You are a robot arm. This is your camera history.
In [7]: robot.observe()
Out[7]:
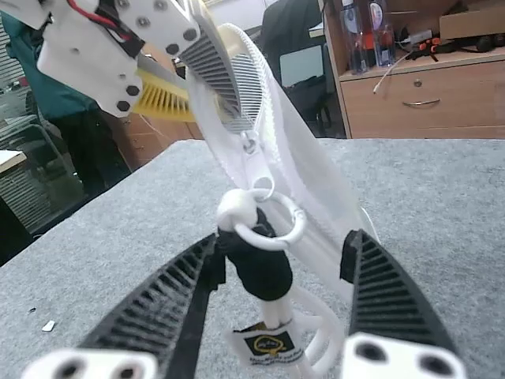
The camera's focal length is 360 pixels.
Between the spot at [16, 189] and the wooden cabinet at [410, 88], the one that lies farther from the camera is the spot at [16, 189].
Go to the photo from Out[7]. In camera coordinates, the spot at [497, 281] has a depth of 26 cm.
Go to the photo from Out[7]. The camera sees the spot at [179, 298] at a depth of 10 cm.
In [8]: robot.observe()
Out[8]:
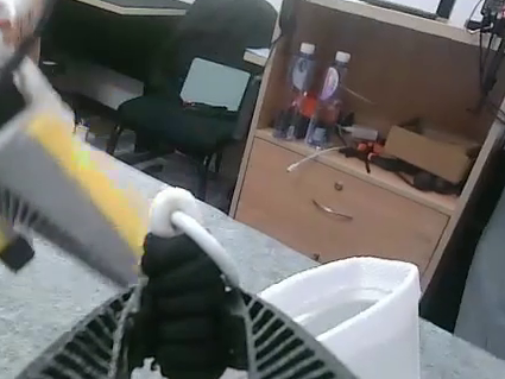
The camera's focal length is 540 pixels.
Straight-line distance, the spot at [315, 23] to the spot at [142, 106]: 70 cm.
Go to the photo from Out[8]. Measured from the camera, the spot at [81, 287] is 44 cm away.
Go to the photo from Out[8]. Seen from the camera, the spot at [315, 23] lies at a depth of 140 cm.
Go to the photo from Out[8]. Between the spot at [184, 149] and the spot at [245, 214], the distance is 39 cm.
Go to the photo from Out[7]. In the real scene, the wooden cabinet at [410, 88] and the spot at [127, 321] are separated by 125 cm, point to point.
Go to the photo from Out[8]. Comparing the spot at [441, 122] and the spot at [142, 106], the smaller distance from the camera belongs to the spot at [441, 122].
